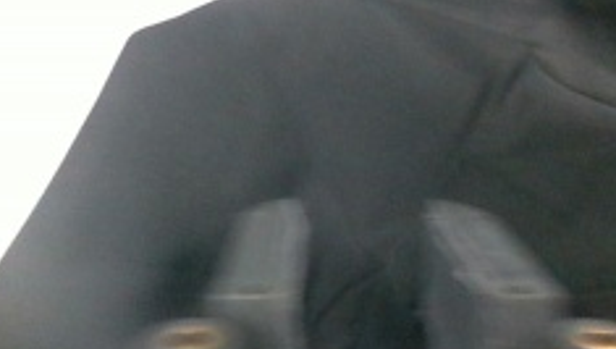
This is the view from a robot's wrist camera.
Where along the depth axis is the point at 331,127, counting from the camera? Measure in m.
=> Roughly 0.162 m.
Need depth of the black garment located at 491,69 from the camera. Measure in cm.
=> Approximately 16.7 cm.
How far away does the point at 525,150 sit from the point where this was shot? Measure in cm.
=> That's 15.2 cm.
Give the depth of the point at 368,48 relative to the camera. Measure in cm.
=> 17.0 cm or so.
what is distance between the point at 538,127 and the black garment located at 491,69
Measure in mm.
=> They're about 23 mm apart.
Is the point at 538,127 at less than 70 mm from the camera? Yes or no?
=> No.
